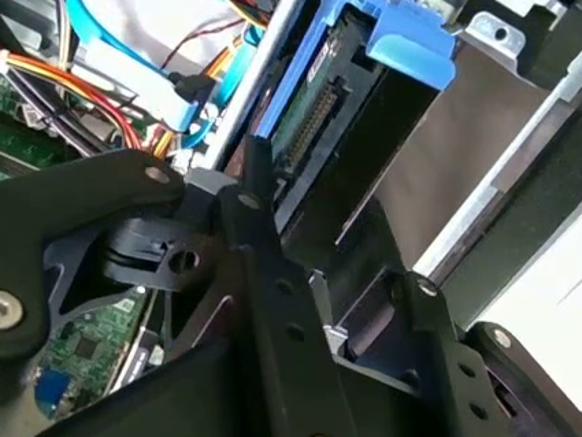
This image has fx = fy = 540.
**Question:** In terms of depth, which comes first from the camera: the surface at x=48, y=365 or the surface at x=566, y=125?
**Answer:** surface at x=566, y=125

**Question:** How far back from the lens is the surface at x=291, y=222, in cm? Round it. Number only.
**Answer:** 15

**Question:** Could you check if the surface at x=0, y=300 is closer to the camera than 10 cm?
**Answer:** yes

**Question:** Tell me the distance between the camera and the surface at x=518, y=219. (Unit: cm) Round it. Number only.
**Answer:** 17

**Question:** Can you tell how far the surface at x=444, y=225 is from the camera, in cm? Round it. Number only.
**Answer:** 18

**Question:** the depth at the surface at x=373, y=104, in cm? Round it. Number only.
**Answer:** 14

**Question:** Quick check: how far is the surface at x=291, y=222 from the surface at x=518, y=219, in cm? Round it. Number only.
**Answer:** 7

